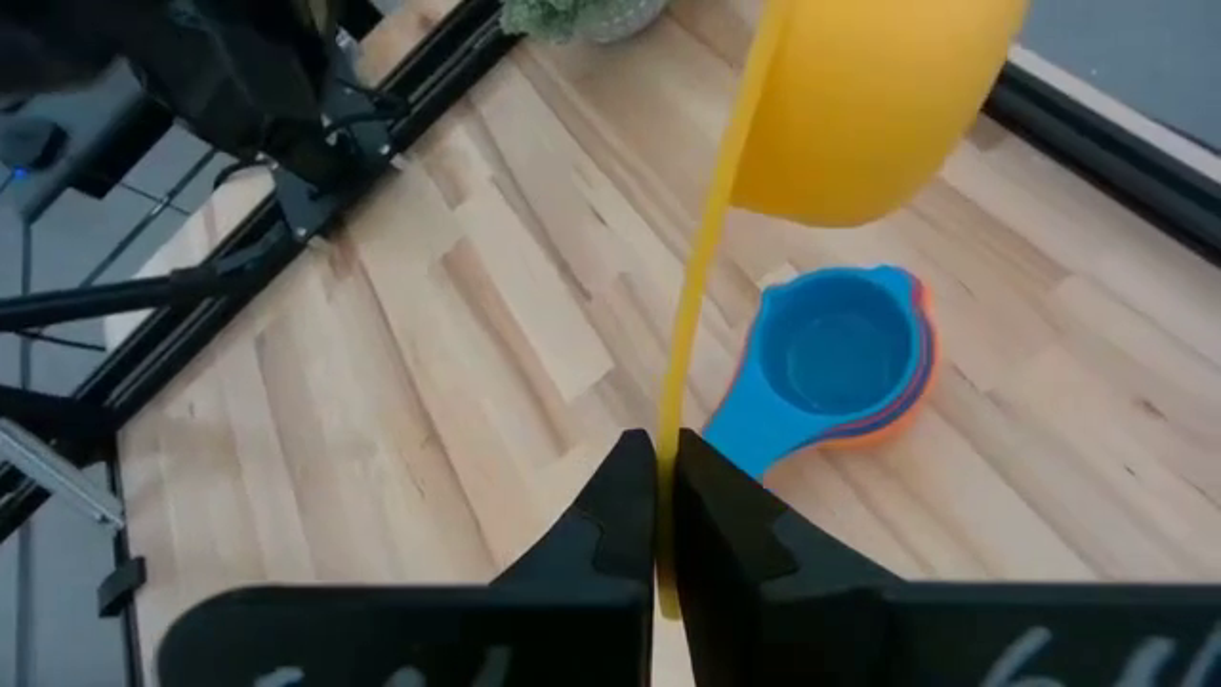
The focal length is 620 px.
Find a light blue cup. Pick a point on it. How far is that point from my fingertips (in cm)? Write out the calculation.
Where the fingertips would meet: at (664, 451), depth ~ 10.9 cm
Light blue cup: at (830, 363), depth ~ 30.9 cm
Forward = object depth - fingertip depth = 30.9 - 10.9 = 20.0 cm
Right of the fingertips ~ 10.3 cm
Down from the fingertips ~ -1.0 cm
Distance = sqrt(forward**2 + right**2 + down**2) = sqrt(20.0**2 + 10.3**2 + (-1.0)**2) = 22.5 cm
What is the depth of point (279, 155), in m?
0.507
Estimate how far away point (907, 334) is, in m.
0.271
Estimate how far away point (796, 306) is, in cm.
30.4
